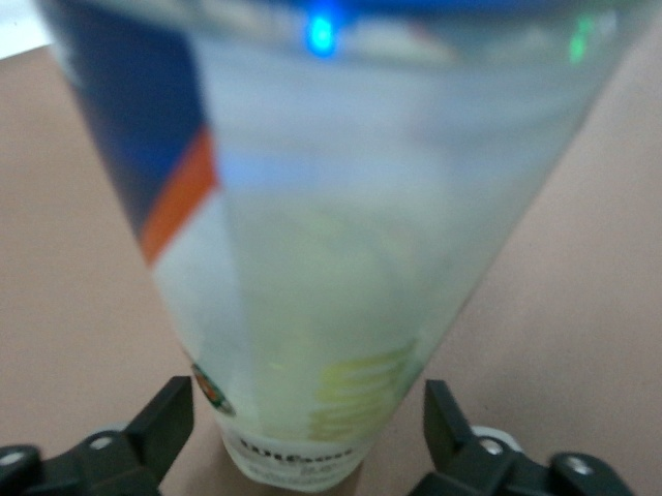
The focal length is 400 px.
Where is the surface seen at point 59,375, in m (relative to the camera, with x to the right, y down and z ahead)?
(-0.143, 0.064, 0.207)

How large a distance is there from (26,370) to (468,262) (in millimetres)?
248

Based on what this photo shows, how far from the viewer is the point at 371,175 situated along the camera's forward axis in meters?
0.15

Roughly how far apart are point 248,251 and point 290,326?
0.03 metres

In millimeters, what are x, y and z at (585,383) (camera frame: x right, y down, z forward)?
(146, 76, 230)

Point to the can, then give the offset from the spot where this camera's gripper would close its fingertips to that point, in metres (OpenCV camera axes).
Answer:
(310, 238), offset (0.002, -0.067, -0.024)

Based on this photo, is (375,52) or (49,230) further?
(49,230)

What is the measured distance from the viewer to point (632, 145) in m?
0.40

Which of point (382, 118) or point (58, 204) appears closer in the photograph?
point (382, 118)

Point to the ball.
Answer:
(332, 290)

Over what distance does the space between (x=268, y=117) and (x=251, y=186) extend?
0.03m

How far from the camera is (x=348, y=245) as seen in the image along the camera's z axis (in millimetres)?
147

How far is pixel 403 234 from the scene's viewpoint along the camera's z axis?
0.17 meters

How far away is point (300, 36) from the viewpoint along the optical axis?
0.16 meters

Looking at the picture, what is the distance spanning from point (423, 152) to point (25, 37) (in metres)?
0.50

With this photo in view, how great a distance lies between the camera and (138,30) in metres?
0.17

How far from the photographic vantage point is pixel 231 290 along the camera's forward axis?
139mm

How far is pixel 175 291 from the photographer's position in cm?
15.0
